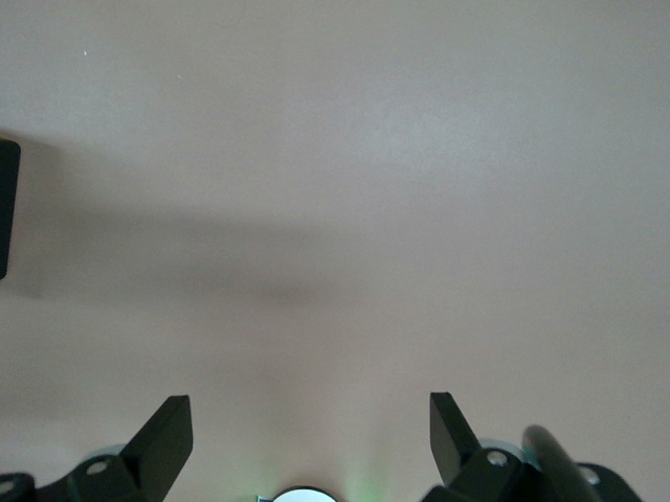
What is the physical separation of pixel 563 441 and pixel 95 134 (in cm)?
89.2

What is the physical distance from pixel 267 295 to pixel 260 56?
13.87 inches

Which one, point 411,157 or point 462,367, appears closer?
point 411,157

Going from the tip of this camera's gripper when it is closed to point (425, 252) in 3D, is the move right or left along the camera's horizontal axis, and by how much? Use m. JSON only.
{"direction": "right", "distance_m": 0.144}

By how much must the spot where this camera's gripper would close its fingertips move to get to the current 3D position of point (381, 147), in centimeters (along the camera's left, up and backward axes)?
(-7.5, 21.2, -42.5)

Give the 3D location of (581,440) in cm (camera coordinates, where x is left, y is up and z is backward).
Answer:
(-40.6, -31.4, -66.7)

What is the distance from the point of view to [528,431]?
1.996 feet

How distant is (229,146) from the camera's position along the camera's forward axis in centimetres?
59.8

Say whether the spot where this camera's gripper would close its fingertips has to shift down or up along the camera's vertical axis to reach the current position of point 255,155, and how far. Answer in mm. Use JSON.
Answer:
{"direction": "up", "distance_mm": 204}

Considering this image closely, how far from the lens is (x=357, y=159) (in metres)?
0.59

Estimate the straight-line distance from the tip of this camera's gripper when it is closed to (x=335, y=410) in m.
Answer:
0.55

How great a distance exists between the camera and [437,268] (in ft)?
2.04

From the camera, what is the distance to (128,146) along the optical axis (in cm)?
60.4

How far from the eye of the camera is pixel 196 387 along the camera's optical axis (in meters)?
0.68

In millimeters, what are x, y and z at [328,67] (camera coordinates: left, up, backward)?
(13, 262, -570)

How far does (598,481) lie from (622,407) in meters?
0.72

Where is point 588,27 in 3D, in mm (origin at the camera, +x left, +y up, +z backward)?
(-342, 306, -546)

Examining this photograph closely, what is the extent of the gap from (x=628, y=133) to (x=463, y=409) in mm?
485

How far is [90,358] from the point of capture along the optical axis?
675 mm

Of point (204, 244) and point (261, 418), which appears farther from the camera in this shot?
point (261, 418)

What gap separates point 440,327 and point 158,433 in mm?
564

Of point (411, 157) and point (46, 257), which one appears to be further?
point (46, 257)

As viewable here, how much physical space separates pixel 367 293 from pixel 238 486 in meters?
0.42

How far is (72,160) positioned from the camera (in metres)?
0.61

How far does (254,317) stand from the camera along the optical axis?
25.52 inches
